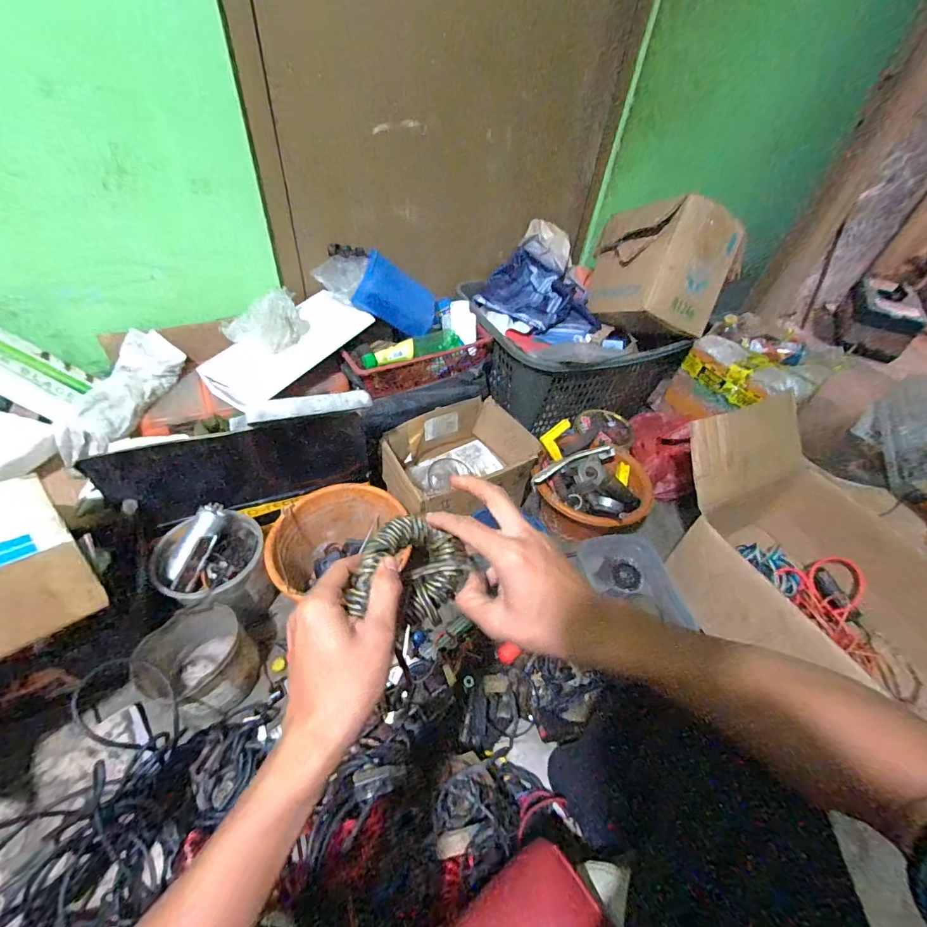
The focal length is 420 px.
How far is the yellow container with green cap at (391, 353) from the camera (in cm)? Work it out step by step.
Opposite edges: (362, 365), (414, 347)
True size ≈ 11.8 cm
Size in the image = √((414 - 362)² + (365 - 347)²) = 55 px
Distance from the camera = focal length × true size / size in the image = 420 × 11.8 / 55 = 90.1 cm
